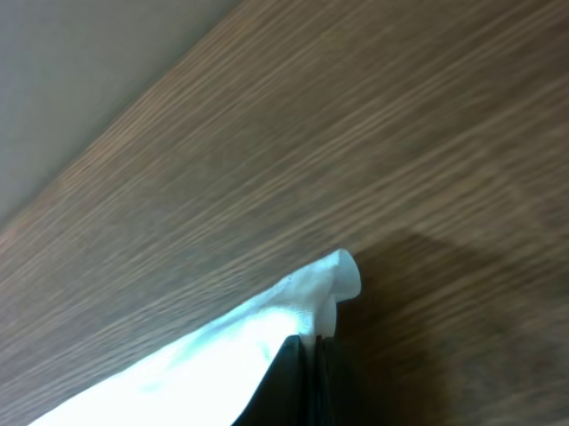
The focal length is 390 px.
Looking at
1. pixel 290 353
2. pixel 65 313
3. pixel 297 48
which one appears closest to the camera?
pixel 290 353

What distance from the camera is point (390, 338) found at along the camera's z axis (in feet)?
0.421

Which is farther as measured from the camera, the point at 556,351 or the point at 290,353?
the point at 556,351

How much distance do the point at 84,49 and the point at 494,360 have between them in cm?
22.5

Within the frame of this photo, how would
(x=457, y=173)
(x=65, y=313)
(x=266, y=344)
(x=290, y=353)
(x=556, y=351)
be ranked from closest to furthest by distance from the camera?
(x=290, y=353), (x=556, y=351), (x=457, y=173), (x=266, y=344), (x=65, y=313)

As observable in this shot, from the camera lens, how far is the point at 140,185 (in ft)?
0.705

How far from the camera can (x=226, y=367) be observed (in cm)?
16.1

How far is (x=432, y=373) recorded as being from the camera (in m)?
0.119

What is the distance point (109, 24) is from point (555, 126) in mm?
199

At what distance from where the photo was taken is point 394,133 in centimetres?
14.4

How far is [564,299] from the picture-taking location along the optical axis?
0.343ft

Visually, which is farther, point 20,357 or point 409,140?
point 20,357

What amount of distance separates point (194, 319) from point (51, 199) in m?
0.147

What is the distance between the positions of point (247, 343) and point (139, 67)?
161 mm

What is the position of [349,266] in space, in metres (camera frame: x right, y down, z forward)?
(0.024, 0.020, 0.142)

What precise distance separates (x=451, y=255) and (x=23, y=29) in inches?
8.14

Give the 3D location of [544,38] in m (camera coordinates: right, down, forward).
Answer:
(0.089, -0.060, 0.123)

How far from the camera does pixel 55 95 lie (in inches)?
8.50

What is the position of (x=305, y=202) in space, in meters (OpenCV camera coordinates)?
(0.009, -0.004, 0.158)

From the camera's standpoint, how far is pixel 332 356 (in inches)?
3.07

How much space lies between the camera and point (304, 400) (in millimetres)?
74

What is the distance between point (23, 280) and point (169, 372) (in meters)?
0.139

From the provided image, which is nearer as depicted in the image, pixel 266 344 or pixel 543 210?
pixel 543 210
